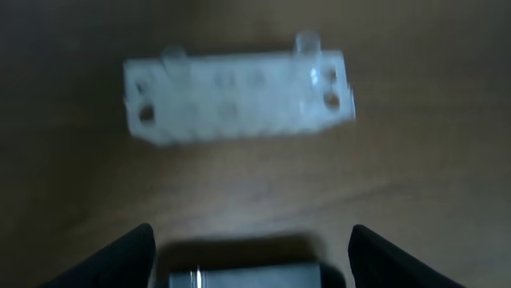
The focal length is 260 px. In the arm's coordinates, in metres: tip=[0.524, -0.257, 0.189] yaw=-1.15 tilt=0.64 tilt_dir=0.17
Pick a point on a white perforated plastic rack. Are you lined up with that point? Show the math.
White perforated plastic rack: pixel (208, 98)
Where the gripper would land if lowered straight down: (229, 203)
Error right in the picture ≈ -0.023 m
Error up in the picture ≈ 0.089 m
Picture right, in the arm's axes = (cos(yaw), sin(yaw)) = (cos(-1.15), sin(-1.15)) = (0.408, -0.913)
Picture up, in the arm's axes = (-sin(yaw), cos(yaw)) = (0.913, 0.408)
Move = error right × picture right + error up × picture up = -0.023 × (0.408, -0.913) + 0.089 × (0.913, 0.408) = (0.072, 0.057) m
Target = tip + move = (0.524, -0.257) + (0.072, 0.057) = (0.596, -0.200) m
Length of the move = √(0.072² + 0.057²) = 0.092 m
Lined up (within 0.02 m)? 0.092 ≥ 0.02, so no
